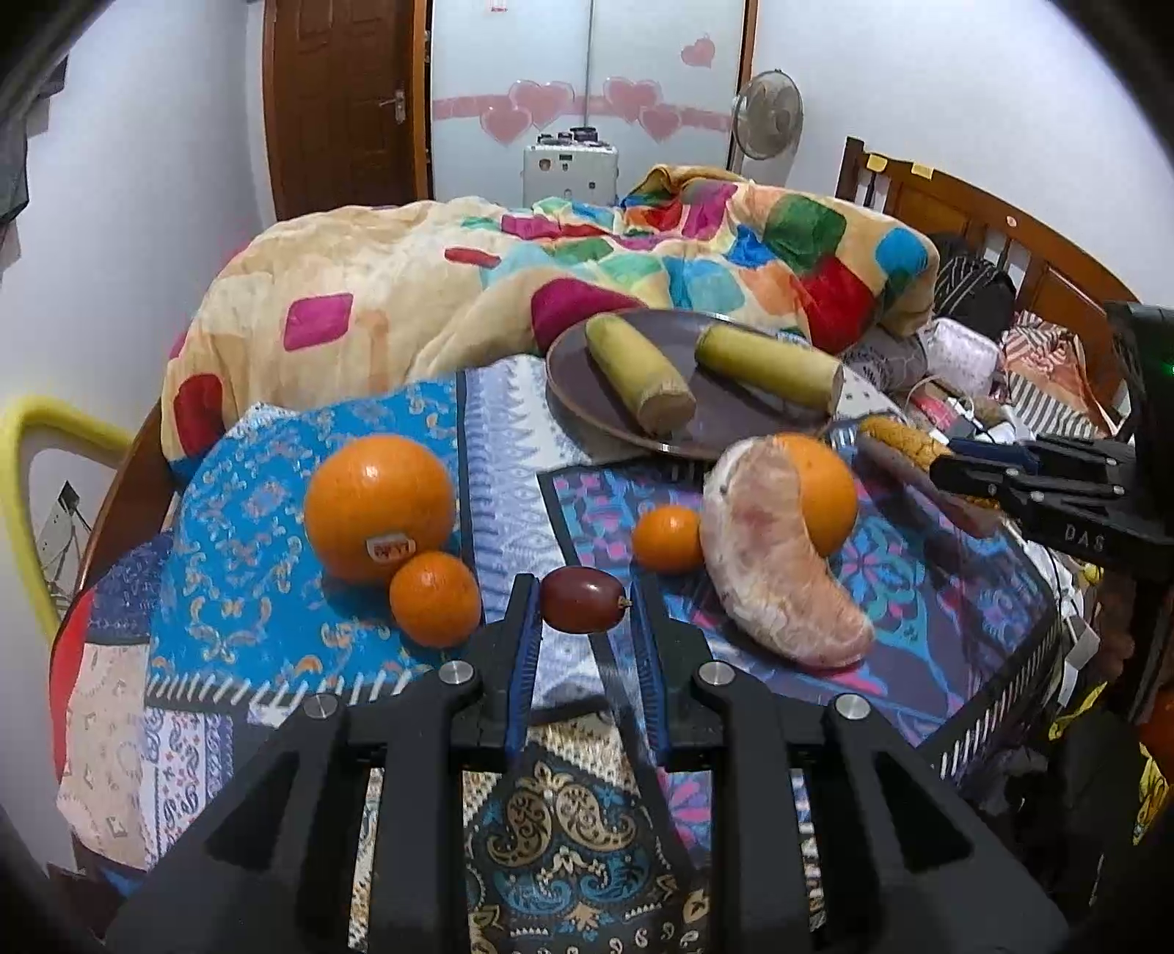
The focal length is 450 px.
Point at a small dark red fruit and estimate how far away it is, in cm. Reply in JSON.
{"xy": [584, 600], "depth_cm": 11.0}
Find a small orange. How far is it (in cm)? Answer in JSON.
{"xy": [435, 610], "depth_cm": 15.0}
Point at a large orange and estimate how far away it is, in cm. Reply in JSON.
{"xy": [825, 489], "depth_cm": 17.2}
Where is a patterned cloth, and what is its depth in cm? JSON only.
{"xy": [242, 588], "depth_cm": 17.1}
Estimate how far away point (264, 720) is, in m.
0.125
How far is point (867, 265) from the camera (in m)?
0.532
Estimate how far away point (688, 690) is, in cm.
7.4
